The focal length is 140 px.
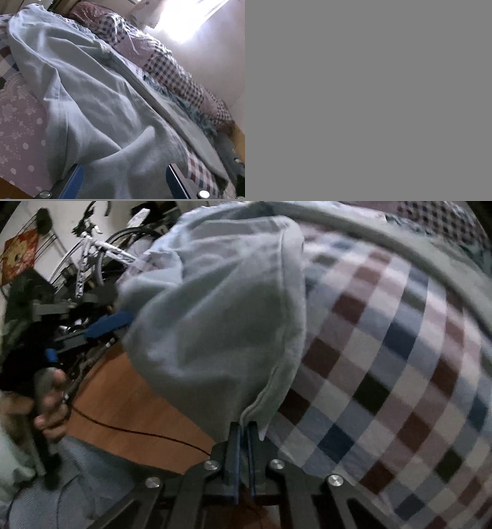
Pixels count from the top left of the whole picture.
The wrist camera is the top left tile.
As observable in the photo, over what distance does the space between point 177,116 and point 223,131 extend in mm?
1190

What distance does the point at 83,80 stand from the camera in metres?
0.23

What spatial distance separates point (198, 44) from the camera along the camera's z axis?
1392 millimetres

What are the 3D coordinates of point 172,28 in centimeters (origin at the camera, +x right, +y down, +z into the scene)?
(54.2, -82.8, 138.9)

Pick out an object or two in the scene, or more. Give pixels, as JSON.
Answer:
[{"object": "lilac lace skirt", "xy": [11, 135]}, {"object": "pale blue garment", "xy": [84, 116]}]

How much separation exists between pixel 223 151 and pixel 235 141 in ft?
1.34

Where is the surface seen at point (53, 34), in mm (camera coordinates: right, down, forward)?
(-156, -160, 277)

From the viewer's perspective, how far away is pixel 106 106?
0.755ft

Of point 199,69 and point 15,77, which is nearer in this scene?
point 15,77

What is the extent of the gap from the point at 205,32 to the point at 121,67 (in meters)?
1.54

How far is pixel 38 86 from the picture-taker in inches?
6.99

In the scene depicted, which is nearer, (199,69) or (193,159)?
(193,159)

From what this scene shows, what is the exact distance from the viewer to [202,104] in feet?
3.77

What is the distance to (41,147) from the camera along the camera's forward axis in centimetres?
16.3

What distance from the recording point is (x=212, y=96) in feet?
4.32

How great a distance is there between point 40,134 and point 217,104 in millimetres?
1521

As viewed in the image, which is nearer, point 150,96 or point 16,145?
point 16,145

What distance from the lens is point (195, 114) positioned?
0.70 m
